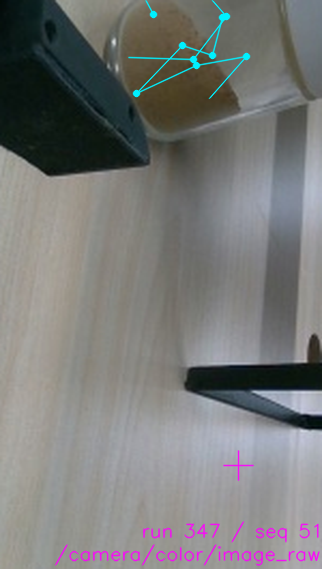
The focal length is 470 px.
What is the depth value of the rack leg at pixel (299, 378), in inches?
6.9 inches
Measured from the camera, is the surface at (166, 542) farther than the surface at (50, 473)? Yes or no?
yes
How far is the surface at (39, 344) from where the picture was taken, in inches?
6.0 inches
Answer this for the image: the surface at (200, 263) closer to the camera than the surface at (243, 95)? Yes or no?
no
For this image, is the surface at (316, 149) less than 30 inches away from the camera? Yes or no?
yes
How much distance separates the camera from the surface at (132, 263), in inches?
7.7 inches
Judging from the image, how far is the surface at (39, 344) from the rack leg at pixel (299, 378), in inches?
3.8 inches
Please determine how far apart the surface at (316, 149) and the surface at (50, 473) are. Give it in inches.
16.0 inches
